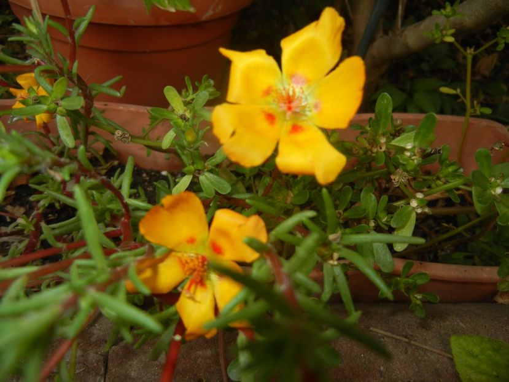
### gripper aperture needed for the large yellow flower at pixel (291, 102)? Answer in cm.
5.2 cm.

### Let me know the length of the flower petal at pixel (313, 49). Answer in cm.
2.7 cm.

### Measure how far the large yellow flower at pixel (291, 102) and the flower petal at pixel (313, 49) are from each other. Answer in cm.
1.8 cm.

### Longest visible extent of the thin cylindrical leaf at pixel (128, 312)? Answer in cm.
2.1 cm.

